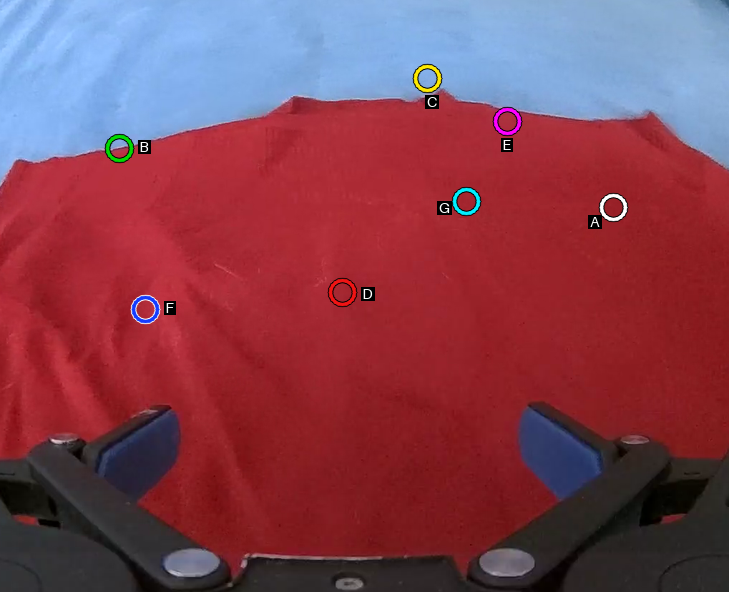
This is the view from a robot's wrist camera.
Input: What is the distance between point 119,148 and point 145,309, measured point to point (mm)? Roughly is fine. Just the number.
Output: 115
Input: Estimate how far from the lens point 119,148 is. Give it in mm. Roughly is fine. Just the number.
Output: 264
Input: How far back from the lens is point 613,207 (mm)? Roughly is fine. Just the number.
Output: 251
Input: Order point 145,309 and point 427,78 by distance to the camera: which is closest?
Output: point 145,309
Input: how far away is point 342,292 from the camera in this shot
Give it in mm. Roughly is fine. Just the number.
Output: 214
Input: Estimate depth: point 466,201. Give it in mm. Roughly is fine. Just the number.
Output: 247
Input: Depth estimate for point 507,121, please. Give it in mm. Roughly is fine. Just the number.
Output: 283
